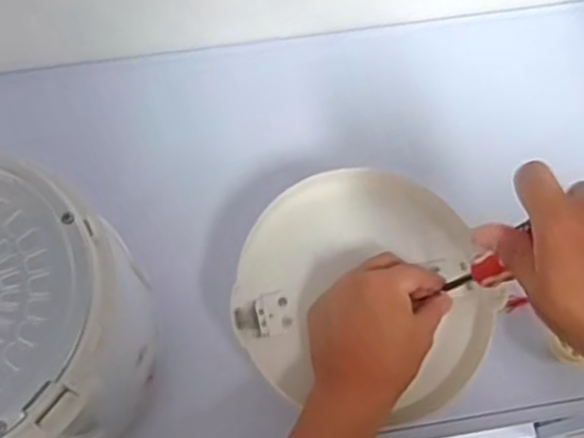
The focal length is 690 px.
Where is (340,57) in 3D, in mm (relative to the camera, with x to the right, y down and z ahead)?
(49, -163, 691)

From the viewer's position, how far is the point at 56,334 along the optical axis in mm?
399

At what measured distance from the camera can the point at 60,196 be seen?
42.6cm

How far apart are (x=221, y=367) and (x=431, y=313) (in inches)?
7.49

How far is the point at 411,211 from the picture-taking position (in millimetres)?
582

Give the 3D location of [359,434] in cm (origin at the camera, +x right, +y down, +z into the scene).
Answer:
(4.5, 14.4, 45.4)

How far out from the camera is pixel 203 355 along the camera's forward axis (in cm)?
59.4

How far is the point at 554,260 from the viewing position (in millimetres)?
353

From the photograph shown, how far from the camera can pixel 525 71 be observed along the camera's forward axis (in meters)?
0.724

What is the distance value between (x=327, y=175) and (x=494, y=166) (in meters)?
0.224

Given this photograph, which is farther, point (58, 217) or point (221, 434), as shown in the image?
point (221, 434)

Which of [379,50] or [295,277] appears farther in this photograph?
[379,50]

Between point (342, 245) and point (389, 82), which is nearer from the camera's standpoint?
point (342, 245)

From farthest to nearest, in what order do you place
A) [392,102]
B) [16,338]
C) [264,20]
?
[264,20]
[392,102]
[16,338]

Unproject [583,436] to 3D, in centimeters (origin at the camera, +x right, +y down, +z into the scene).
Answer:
(62.3, 46.5, 144.4)

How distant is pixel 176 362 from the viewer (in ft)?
1.910

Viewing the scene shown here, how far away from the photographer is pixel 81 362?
1.302 feet

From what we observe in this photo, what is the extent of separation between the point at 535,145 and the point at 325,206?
273mm

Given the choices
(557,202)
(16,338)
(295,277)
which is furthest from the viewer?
(295,277)

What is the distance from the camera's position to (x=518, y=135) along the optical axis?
0.713 meters

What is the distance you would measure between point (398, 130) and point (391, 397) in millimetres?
307

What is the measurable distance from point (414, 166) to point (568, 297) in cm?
35.4

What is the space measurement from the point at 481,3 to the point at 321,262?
44.1 cm
